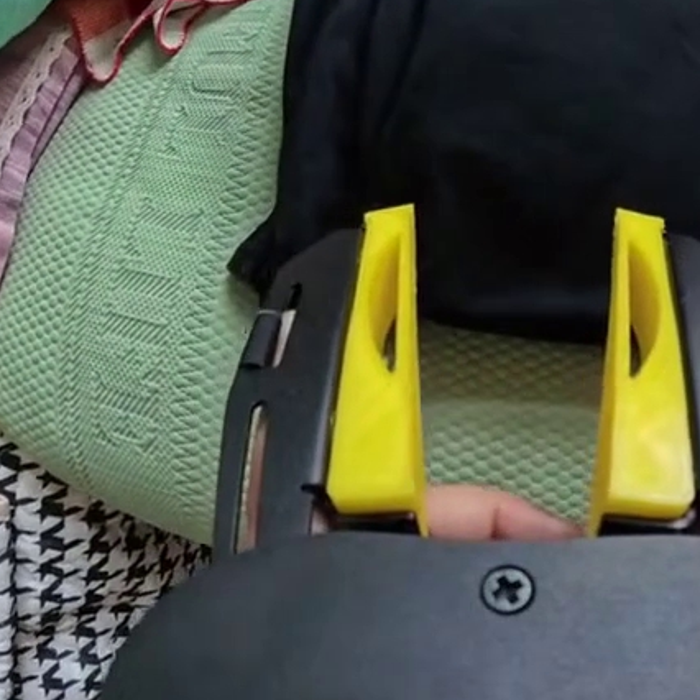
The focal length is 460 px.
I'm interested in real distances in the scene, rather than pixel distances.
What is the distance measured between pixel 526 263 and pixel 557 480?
11.0 centimetres

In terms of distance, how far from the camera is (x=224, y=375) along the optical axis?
256 millimetres

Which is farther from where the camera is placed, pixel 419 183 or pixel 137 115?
pixel 137 115

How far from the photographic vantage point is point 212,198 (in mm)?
271

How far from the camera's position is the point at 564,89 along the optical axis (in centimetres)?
18.2

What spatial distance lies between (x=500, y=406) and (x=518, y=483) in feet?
0.132

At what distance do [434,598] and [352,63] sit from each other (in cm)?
21.8

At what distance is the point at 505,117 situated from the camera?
0.616 feet

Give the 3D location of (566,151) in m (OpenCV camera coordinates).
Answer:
(0.097, -0.091, 0.184)

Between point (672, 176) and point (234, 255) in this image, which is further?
point (234, 255)

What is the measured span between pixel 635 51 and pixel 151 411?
0.332 metres

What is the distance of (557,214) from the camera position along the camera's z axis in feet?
0.617

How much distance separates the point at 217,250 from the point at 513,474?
0.198 m

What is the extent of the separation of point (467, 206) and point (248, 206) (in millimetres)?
132

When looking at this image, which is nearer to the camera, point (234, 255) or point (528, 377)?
point (528, 377)

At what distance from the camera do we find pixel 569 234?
188 mm

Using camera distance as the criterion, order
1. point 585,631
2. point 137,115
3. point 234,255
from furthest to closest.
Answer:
point 137,115
point 234,255
point 585,631

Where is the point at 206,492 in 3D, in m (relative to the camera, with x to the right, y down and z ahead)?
(-0.083, 0.080, 0.262)

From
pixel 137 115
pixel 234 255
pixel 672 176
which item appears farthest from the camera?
pixel 137 115

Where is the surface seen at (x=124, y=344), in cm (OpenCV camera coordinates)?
(-13.4, 0.2, 26.9)

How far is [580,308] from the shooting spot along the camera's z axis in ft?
0.632

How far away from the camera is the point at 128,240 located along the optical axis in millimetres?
277

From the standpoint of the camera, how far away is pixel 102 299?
27.5 centimetres
